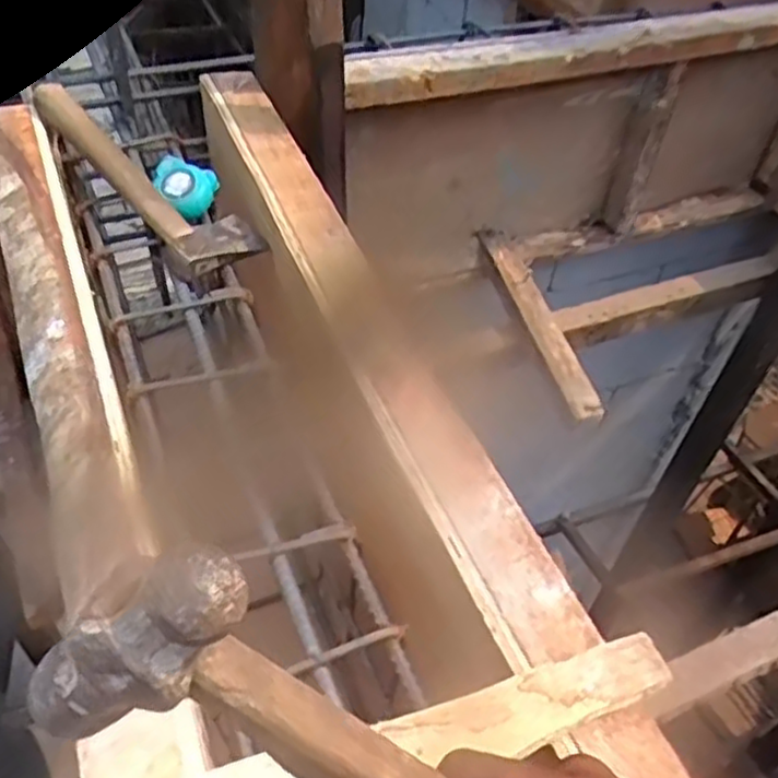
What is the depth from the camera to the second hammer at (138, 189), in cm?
88.7
